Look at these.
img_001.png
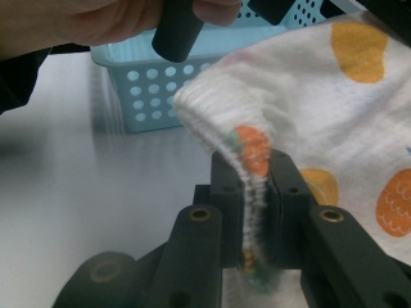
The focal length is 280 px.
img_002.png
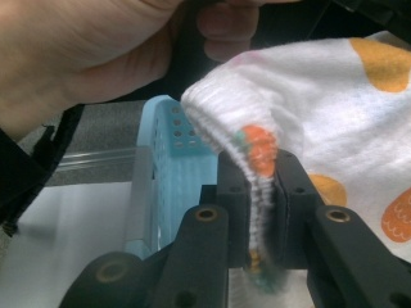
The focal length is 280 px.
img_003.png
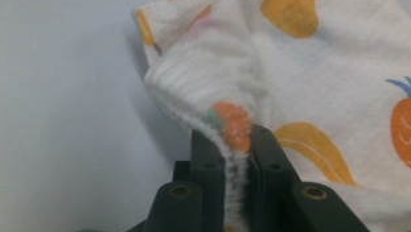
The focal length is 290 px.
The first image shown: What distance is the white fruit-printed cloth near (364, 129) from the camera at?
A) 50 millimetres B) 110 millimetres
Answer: B)
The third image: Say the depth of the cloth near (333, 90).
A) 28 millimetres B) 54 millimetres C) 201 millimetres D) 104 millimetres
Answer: D)
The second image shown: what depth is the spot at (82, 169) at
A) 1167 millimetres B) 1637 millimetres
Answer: A)
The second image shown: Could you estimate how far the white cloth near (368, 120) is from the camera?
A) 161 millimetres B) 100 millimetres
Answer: B)
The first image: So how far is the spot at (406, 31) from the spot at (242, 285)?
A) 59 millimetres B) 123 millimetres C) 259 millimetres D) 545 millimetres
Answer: B)
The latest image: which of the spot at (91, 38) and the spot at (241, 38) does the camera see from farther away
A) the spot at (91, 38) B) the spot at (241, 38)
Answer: A)
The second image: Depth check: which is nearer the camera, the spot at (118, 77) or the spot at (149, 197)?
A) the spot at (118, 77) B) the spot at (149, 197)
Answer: A)
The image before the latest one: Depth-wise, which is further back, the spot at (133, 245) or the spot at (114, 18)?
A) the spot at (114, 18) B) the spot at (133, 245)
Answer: B)
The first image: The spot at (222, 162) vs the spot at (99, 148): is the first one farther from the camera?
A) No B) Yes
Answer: A)
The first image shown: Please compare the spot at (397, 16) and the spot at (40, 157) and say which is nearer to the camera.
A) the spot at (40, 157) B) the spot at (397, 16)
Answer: B)
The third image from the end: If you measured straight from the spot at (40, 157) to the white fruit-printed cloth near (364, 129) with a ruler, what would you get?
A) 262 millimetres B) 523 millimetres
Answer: A)
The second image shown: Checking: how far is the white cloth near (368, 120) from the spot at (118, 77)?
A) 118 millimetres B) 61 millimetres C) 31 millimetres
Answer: A)
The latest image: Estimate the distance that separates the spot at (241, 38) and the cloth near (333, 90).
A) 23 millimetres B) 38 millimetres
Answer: B)
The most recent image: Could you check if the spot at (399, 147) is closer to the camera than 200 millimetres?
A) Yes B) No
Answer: A)
